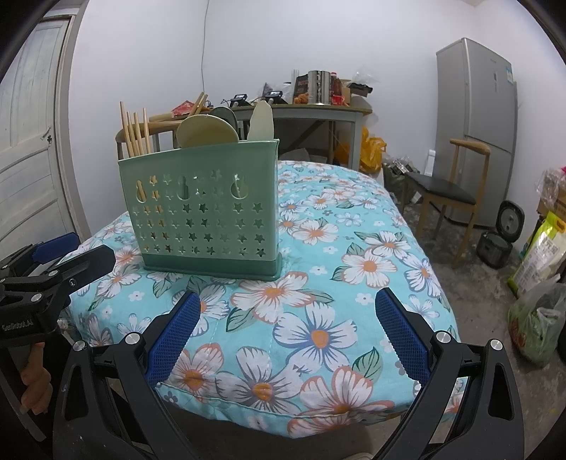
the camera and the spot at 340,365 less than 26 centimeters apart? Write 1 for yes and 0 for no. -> 1
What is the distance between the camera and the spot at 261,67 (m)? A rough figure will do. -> 1.71 meters
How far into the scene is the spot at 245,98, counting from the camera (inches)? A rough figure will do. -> 49 inches
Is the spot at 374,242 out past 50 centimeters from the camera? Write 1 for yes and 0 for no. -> 0
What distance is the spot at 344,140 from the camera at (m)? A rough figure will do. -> 1.65 meters
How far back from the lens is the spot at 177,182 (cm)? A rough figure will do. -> 19 centimeters
